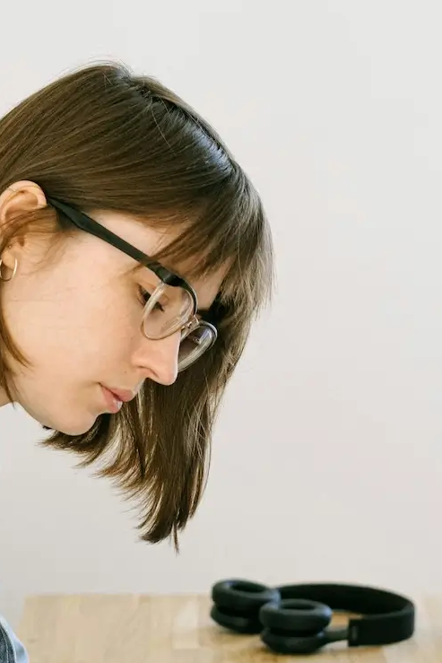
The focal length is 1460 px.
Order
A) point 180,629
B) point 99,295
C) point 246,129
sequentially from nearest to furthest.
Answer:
point 99,295 → point 180,629 → point 246,129

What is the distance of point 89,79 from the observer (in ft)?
3.60

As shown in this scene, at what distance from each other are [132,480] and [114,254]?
0.42 meters

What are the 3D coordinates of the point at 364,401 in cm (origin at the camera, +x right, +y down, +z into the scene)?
(27, 13, 281)

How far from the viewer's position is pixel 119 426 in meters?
1.39

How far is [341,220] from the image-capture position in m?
2.78

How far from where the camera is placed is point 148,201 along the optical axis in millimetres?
1051

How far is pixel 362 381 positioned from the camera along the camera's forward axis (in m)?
2.81

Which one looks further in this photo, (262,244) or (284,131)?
(284,131)

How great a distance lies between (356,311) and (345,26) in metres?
0.52

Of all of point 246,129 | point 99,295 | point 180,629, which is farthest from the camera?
point 246,129

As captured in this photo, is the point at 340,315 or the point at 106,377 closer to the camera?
the point at 106,377

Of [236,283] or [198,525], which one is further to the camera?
[198,525]

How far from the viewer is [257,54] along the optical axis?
9.03ft

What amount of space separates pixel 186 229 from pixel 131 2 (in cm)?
175

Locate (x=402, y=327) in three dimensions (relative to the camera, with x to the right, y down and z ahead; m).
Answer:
(0.34, -0.01, 2.80)

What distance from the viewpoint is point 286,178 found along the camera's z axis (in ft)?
9.09

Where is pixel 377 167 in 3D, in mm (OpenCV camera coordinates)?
(291, -303, 2781)

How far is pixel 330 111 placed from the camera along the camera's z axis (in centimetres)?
277

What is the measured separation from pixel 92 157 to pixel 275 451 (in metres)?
1.81

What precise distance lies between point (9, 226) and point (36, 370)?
12 cm

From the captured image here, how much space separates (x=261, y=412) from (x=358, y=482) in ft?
0.77

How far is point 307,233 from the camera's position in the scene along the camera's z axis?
278 cm
